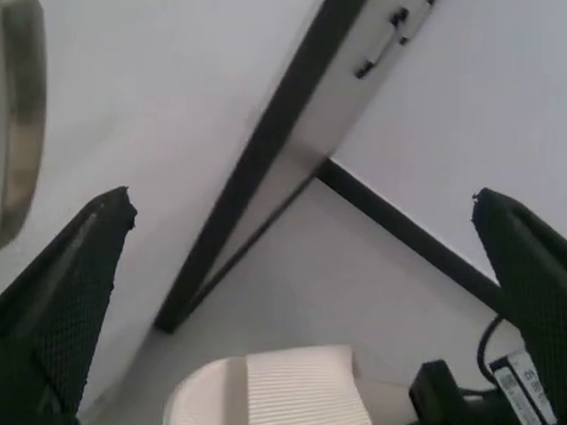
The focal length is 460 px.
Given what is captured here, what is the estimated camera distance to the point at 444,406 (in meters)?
0.305

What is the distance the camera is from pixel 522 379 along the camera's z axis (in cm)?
26.8

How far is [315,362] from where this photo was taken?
34.7cm

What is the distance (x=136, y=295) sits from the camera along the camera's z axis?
505mm

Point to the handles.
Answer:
(11, 116)

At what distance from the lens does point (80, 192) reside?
28.4 centimetres

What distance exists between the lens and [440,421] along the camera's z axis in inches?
11.83
